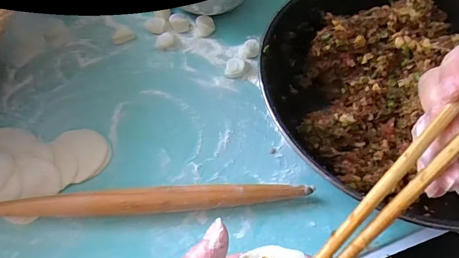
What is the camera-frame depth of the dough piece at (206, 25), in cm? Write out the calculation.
Opposite edges: (205, 15), (205, 37)
Physical span across the line of sight ≈ 3.0 cm
Apparent span = 37 − 15 = 22 px
Focal length ≈ 370 px
Depth = focal length × physical span / apparent span = 370 × 3.0 / 22 = 50.5 cm
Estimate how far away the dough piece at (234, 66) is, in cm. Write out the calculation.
Opposite edges: (225, 67), (244, 67)
Physical span across the line of sight ≈ 2.5 cm
Apparent span = 244 − 225 = 19 px
Depth = focal length × physical span / apparent span = 370 × 2.5 / 19 = 48.7 cm
